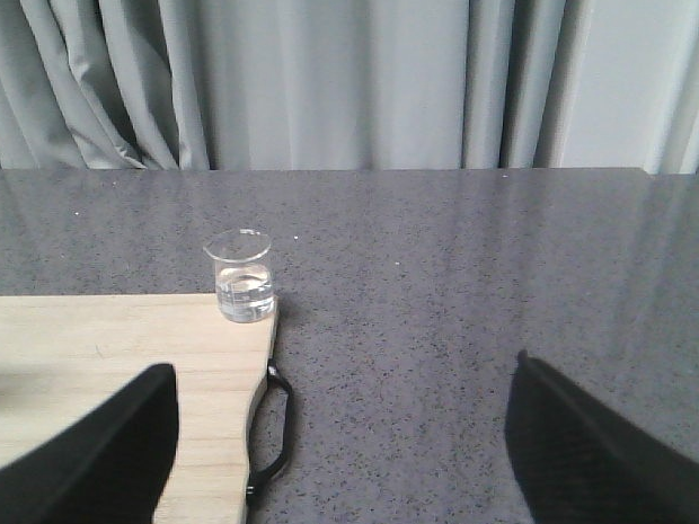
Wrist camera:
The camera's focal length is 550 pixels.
Of the surface at x=642, y=321 and the surface at x=161, y=407, which has the smaller depth? Answer in a sentence.
Comparing the surface at x=642, y=321 with the surface at x=161, y=407, the nearer to the camera is the surface at x=161, y=407.
Camera distance of the surface at x=435, y=366, in cm? Answer in a sentence.
The distance between the lens and the surface at x=435, y=366 is 42.1 centimetres.
At what distance from the camera does the surface at x=165, y=502 appear, in cm? Answer in a sentence.
From the lens, the surface at x=165, y=502 is about 30.4 centimetres away.
Please tell me whether the surface at x=385, y=440 or the surface at x=684, y=321 is farther from the camera. Answer in a sentence.
Between the surface at x=385, y=440 and the surface at x=684, y=321, the one lying at greater depth is the surface at x=684, y=321.
I want to know how far the surface at x=329, y=433 is from the camera. In cm, please. Answer in a sentence.
Relative to the camera, the surface at x=329, y=433 sits at a depth of 36.6 centimetres.
Could you work out the distance between the surface at x=684, y=321 and the surface at x=435, y=366, in cm? Answer in a sentence.
The estimated distance from the surface at x=435, y=366 to the surface at x=684, y=321 is 22.0 centimetres.
